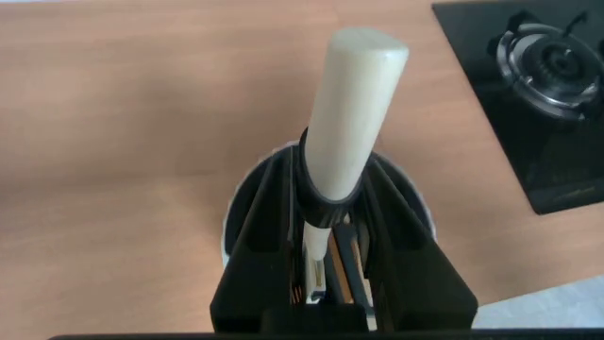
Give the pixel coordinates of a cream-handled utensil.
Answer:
(354, 99)

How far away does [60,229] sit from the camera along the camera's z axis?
0.347m

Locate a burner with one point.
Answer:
(553, 58)

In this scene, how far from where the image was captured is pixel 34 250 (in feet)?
1.106

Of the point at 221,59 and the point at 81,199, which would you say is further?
the point at 221,59

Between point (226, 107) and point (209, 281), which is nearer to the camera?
point (209, 281)

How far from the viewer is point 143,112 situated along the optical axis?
404mm

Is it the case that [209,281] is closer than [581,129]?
Yes

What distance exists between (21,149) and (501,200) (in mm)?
624

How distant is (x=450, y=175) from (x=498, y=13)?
335 mm

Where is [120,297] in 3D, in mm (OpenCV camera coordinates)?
(-202, 137, 328)

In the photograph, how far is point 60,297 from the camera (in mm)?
323

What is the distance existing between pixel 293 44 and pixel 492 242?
39.2 centimetres

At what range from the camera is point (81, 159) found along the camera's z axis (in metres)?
0.375

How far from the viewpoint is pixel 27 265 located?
331 millimetres

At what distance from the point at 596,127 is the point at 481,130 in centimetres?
19.6

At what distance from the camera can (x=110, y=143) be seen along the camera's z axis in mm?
385

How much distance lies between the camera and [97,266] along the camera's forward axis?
1.107ft

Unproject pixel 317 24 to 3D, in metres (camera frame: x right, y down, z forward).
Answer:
(0.022, -0.236, 0.484)
